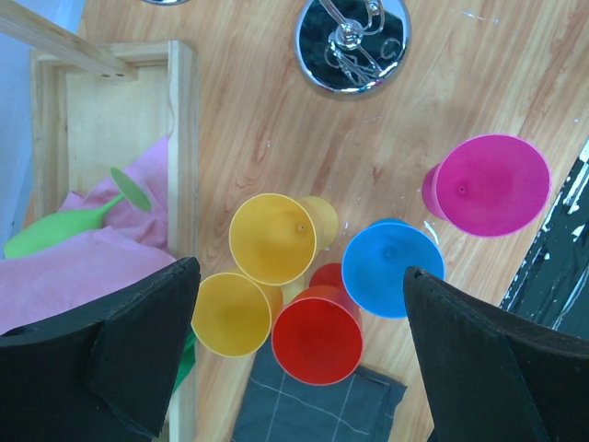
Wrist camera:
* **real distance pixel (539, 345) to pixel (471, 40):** 45.9 centimeters
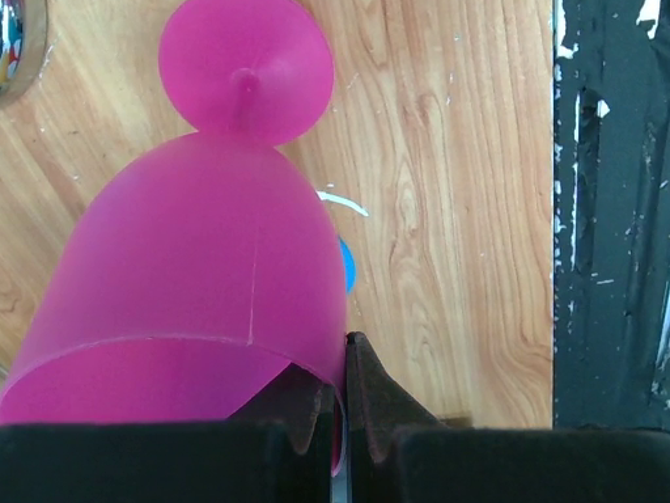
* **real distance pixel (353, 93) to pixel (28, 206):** 20.8 centimeters
